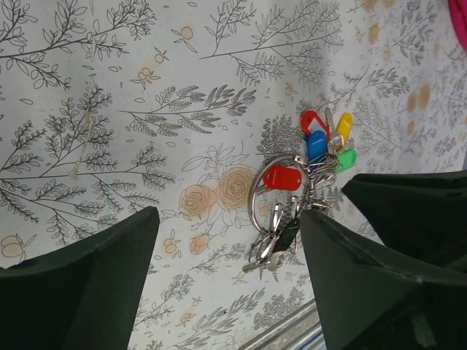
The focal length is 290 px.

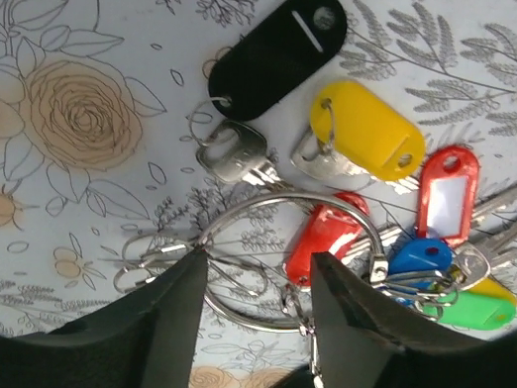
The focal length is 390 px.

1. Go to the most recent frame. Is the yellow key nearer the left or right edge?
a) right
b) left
a) right
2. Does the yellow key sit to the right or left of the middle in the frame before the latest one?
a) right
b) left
a) right
